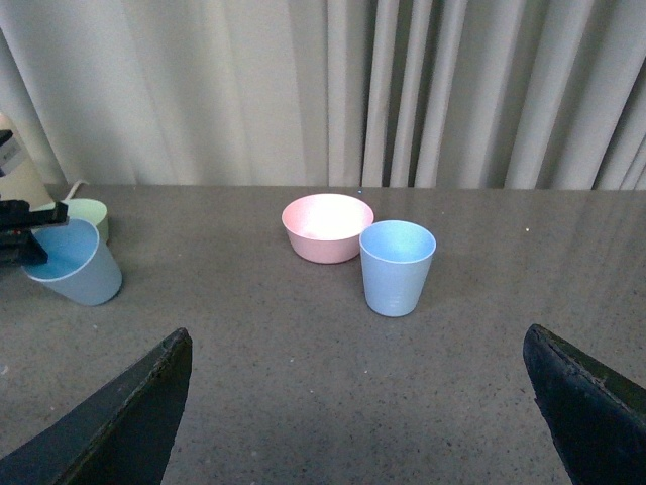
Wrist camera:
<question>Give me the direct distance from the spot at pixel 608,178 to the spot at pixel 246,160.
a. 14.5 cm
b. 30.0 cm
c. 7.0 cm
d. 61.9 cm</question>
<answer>d.</answer>
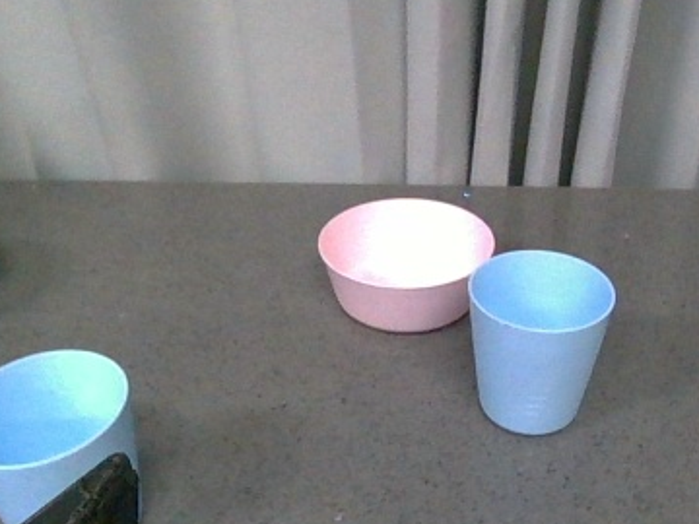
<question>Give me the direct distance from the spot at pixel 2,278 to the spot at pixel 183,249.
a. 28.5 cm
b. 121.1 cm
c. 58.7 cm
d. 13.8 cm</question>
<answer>d.</answer>
